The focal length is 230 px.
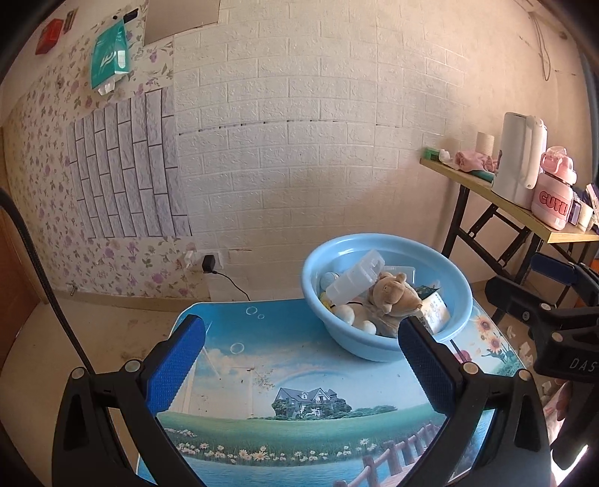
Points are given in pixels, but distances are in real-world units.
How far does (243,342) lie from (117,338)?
1067mm

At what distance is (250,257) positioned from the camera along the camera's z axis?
912mm

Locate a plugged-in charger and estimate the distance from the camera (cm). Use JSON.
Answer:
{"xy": [208, 262], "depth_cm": 85.3}

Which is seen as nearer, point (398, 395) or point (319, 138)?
point (398, 395)

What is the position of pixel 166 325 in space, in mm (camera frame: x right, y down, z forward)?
(-677, 376, 970)

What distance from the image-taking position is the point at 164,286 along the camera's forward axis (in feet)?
3.179

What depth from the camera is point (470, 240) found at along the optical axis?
67.2 cm

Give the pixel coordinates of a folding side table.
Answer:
(517, 210)

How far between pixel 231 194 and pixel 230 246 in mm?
213

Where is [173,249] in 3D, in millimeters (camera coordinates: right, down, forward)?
(-540, -5, 868)

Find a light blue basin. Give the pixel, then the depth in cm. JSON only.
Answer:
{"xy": [461, 289], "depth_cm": 28.0}

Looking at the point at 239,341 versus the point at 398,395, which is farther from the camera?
the point at 239,341

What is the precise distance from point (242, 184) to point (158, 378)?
0.762 meters

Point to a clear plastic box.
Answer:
[356,279]

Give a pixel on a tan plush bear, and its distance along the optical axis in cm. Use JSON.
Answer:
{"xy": [393, 296], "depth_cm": 23.6}

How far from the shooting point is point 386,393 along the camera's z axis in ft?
0.786

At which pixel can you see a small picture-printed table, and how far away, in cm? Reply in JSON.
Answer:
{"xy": [285, 360], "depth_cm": 29.4}

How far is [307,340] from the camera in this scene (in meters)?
0.325

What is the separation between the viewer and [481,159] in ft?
1.768

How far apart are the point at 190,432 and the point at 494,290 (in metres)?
0.329

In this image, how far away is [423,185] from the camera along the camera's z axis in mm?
787

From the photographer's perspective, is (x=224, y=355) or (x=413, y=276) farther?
(x=413, y=276)

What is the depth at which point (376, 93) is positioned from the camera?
0.606 m
